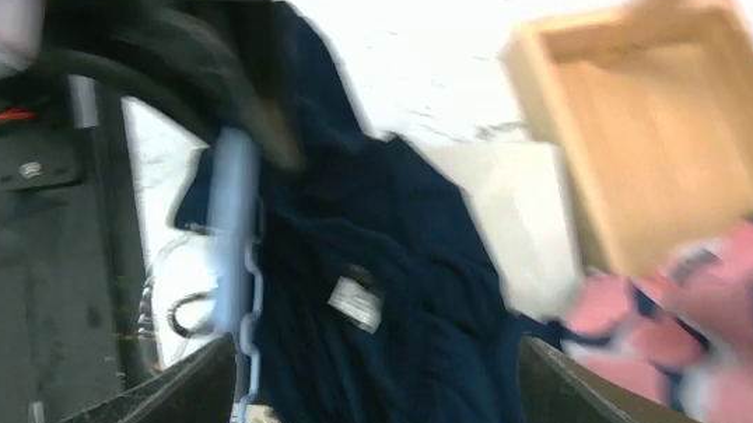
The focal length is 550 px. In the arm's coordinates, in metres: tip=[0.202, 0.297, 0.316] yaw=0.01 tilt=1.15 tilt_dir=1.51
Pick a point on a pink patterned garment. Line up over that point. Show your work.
Pink patterned garment: pixel (720, 338)
Where the gripper would land: (325, 402)
Offset right in the image: about 0.181 m
Offset up in the image: about 0.021 m
Image right, in the arm's axes = (cos(yaw), sin(yaw)) = (cos(0.01), sin(0.01)) = (1.000, 0.010)
Image up, in the arm's axes = (-sin(yaw), cos(yaw)) = (-0.010, 1.000)
Move = offset right * image right + offset up * image up = 0.181 * (1.000, 0.010) + 0.021 * (-0.010, 1.000) = (0.181, 0.023) m
Goal = tip + move = (0.202, 0.297) + (0.181, 0.023) = (0.383, 0.320) m
Distance to move = sqrt(0.181^2 + 0.023^2) = 0.182 m
Lined up to begin with (within 0.02 m)? 0.182 >= 0.02, so no
